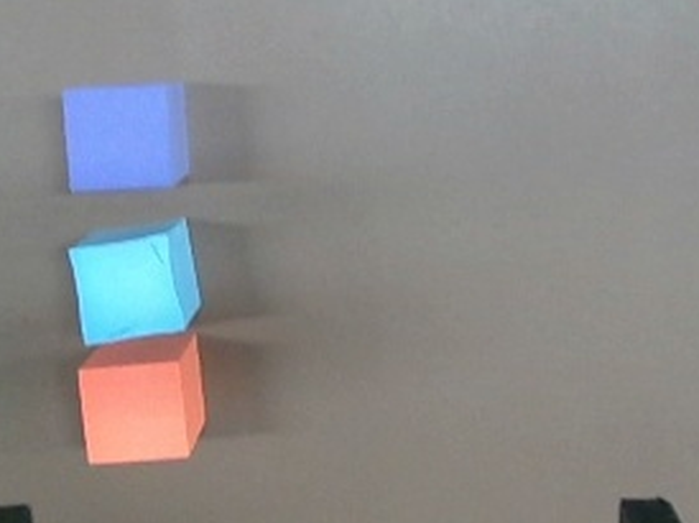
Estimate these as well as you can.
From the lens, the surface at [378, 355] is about 66.6 cm away.
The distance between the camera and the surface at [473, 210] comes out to 64.1 cm.
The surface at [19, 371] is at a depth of 67.7 cm.
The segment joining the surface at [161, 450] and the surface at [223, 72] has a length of 23.6 cm.
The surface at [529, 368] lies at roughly 66.4 cm from the camera.
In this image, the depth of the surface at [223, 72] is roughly 62.5 cm.
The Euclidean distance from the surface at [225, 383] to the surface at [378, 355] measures 10.4 cm.
